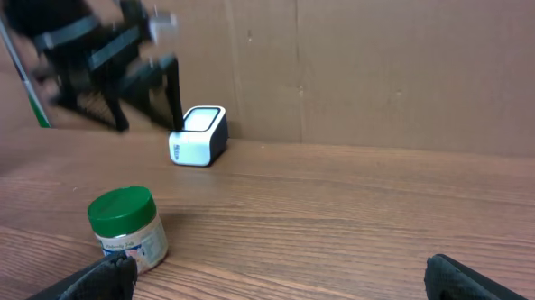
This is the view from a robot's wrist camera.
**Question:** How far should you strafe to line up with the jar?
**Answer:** Left by 6.6 inches

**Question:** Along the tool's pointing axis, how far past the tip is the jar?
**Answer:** Roughly 6.9 inches

